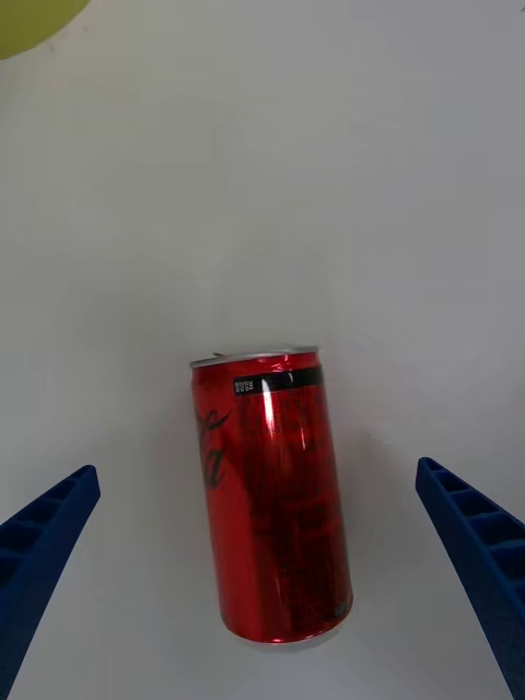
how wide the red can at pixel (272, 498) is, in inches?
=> 1.9
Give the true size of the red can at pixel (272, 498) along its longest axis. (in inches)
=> 3.9
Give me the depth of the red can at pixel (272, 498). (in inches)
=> 5.8
